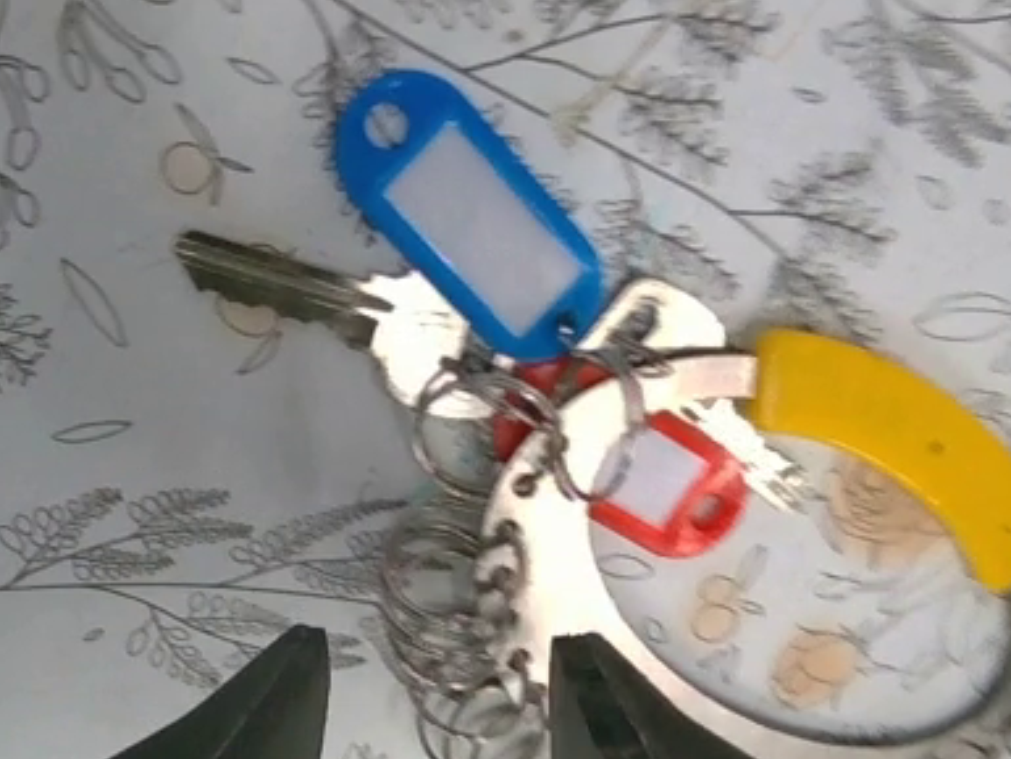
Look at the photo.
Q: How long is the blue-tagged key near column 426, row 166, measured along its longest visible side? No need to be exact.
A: 48 millimeters
